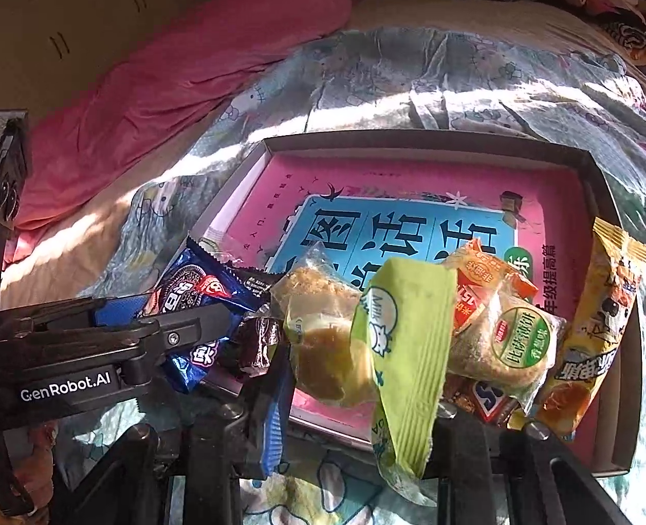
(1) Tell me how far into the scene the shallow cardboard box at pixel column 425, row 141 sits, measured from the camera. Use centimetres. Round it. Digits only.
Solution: 24
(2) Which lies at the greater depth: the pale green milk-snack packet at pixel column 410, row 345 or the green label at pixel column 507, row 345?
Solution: green label
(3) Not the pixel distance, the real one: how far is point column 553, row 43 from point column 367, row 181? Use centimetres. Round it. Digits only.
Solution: 66
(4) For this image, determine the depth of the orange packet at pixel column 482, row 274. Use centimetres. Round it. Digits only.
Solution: 15
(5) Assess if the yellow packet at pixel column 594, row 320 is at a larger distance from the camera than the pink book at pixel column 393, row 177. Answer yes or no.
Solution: No
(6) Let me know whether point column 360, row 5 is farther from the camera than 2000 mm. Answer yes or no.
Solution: No
